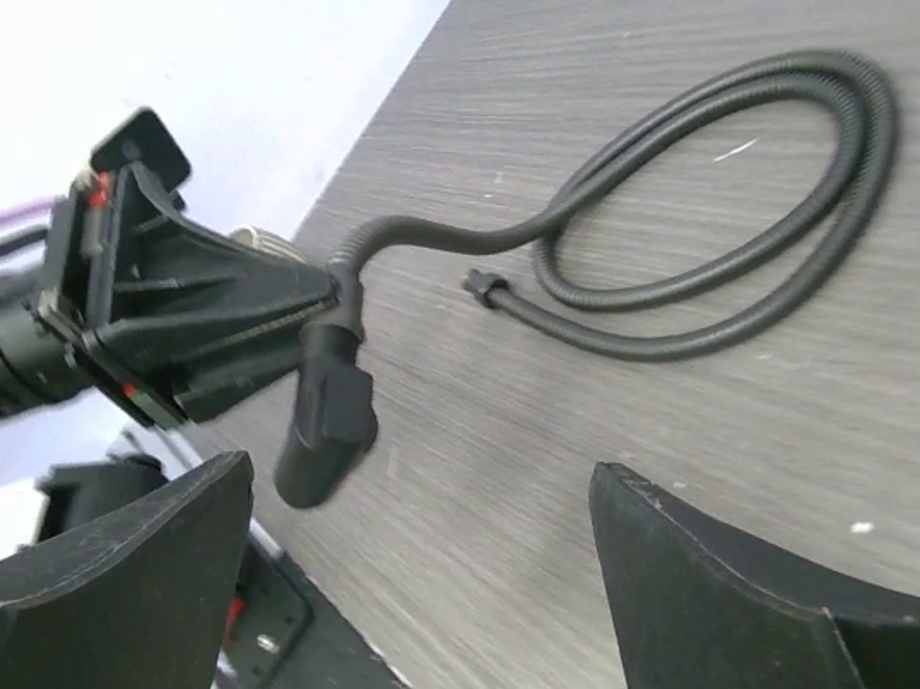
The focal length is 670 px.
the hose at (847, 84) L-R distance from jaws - 23.0 cm right
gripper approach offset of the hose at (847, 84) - 28.4 cm
